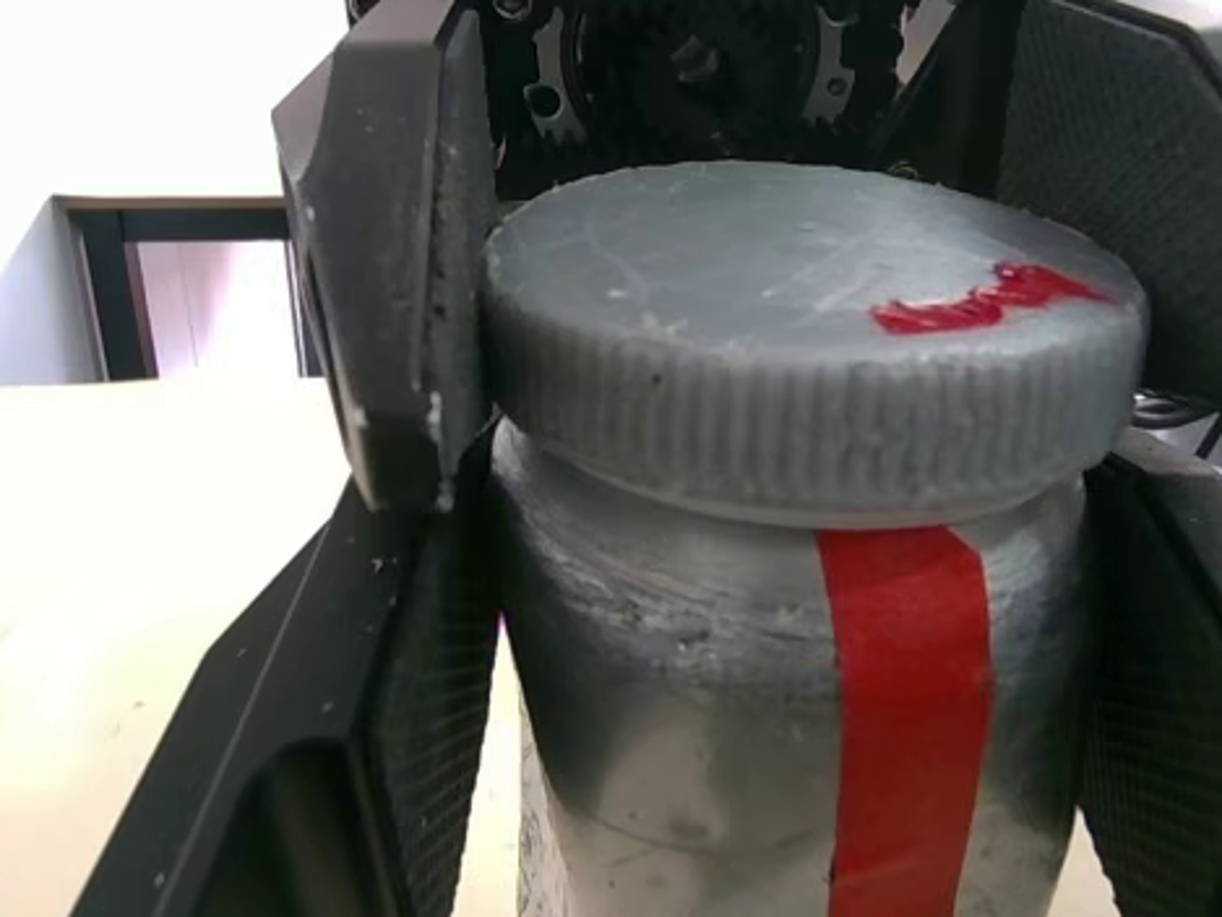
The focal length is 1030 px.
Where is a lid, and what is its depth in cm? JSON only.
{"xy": [803, 332], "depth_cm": 6.1}
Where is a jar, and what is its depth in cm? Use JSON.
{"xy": [822, 785], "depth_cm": 6.7}
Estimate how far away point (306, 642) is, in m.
0.06
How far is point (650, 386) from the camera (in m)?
0.06
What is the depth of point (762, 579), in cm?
6.4
